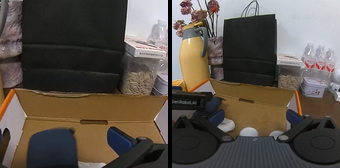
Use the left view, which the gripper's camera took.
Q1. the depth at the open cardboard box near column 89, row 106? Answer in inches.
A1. Around 12.5 inches.

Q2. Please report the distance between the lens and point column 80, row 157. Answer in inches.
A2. Depth: 9.8 inches.

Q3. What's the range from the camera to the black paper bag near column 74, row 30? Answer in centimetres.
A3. The camera is 37.7 centimetres from the black paper bag near column 74, row 30.

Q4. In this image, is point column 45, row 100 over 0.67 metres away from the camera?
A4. No

